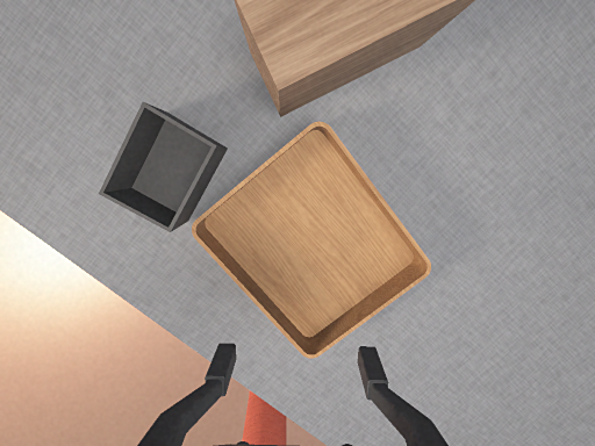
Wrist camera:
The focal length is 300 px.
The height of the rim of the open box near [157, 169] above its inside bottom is 41 mm.
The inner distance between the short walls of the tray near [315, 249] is 153 mm.
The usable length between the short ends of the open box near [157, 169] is 68 mm.
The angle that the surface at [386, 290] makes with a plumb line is 1°.
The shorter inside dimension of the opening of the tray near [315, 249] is 131 mm.
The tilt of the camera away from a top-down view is 12°.
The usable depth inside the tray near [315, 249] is 27 mm.
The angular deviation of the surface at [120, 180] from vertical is 0°.
